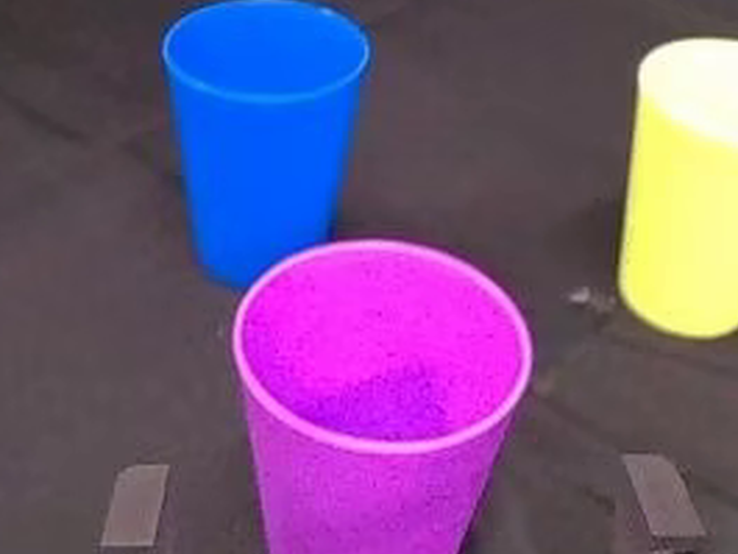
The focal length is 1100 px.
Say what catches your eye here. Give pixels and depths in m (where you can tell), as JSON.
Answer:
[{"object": "blue cup", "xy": [263, 132], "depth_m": 0.317}, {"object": "yellow-green cup", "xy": [736, 182], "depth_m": 0.319}, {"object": "purple cup", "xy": [380, 421]}]

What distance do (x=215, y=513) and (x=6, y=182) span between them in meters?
0.170

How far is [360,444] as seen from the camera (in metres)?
0.214

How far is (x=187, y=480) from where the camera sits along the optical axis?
1.010 feet

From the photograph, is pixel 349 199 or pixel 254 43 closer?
pixel 254 43

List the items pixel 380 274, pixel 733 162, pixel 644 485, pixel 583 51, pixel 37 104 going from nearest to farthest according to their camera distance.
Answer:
pixel 644 485 → pixel 380 274 → pixel 733 162 → pixel 37 104 → pixel 583 51

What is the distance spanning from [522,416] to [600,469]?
27mm

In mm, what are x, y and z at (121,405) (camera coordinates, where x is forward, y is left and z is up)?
(326, 73, -37)

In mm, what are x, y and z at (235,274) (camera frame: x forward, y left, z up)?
(364, 44, 1)

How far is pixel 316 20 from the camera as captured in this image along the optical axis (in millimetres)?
355

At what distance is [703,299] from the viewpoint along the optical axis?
35.6cm

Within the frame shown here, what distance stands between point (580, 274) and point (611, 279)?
1.1cm

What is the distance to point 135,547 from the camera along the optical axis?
163 mm

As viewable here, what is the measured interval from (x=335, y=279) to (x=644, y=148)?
0.411ft

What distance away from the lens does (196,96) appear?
12.41 inches

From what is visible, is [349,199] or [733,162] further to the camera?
[349,199]

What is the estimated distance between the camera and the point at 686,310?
1.183ft

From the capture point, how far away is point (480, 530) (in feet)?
0.999
